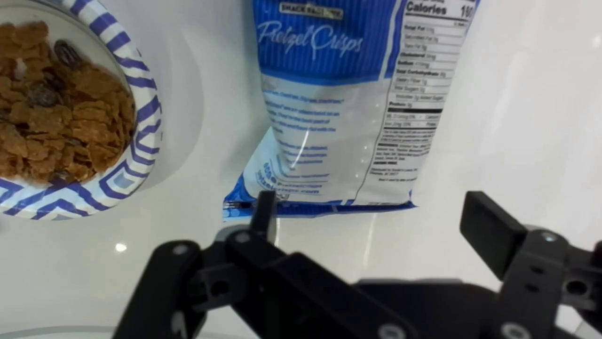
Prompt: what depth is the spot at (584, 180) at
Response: 27.6 cm

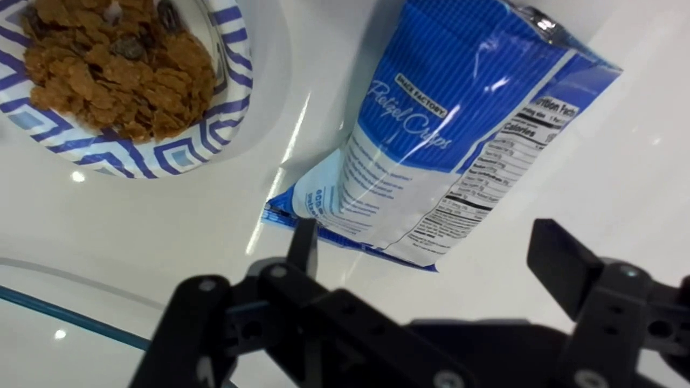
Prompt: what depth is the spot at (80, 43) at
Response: 22.5 cm

